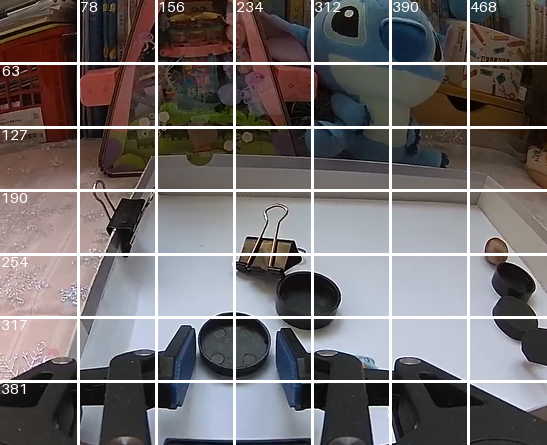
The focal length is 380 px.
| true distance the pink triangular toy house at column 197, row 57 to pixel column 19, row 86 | 22 cm |
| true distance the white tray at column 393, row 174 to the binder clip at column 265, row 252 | 15 cm |
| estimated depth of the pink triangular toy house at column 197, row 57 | 31 cm |
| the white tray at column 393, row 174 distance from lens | 31 cm |
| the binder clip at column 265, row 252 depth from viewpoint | 21 cm |
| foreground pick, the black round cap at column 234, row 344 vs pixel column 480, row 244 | the black round cap at column 234, row 344 |
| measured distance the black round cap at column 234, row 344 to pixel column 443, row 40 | 42 cm |
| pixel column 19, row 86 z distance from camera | 34 cm |
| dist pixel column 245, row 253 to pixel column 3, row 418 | 17 cm |
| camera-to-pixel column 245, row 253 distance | 22 cm |
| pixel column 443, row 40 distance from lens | 39 cm |
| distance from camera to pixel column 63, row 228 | 24 cm |
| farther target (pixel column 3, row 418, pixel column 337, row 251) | pixel column 337, row 251 |
